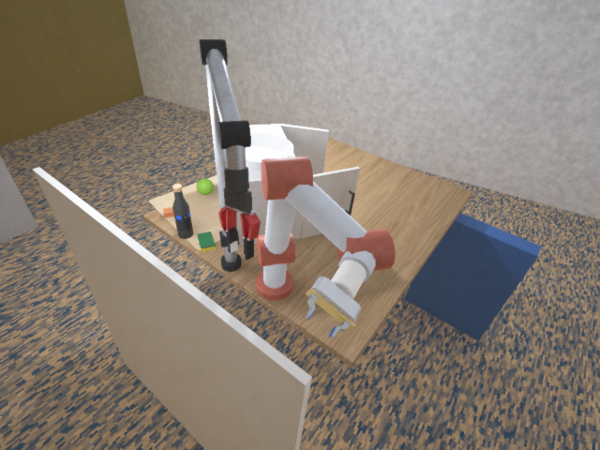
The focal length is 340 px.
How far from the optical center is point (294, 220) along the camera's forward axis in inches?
53.58

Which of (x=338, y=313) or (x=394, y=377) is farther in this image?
(x=394, y=377)

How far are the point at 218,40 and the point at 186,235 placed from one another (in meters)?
0.769

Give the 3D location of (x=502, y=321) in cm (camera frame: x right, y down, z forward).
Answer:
(130.1, 61.9, 221.6)

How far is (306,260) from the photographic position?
133.3 centimetres

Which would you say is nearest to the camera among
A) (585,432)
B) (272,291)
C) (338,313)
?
(338,313)

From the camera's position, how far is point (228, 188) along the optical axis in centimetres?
75.3

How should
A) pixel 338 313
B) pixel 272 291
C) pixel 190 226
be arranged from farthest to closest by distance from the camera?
pixel 190 226 > pixel 272 291 > pixel 338 313

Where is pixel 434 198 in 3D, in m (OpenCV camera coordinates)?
(0.679, -0.135, 1.739)

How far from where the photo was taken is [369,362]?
1.930m

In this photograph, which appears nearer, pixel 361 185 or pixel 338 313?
pixel 338 313

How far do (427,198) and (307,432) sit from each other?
1.276 m

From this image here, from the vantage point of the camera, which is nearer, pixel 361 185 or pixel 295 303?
pixel 295 303

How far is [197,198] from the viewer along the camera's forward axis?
1.599 m

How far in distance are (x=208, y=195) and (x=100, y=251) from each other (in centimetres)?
64.7

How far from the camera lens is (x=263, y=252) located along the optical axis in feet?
3.440

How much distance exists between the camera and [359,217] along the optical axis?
61.92 inches

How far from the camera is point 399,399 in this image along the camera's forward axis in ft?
5.837

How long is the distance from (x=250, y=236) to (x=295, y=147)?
961 millimetres

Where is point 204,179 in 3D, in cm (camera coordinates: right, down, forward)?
(-44.0, -21.0, 159.2)

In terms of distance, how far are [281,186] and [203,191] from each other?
89.2cm

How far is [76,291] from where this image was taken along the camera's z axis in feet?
7.119

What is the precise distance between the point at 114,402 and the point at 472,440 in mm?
1735
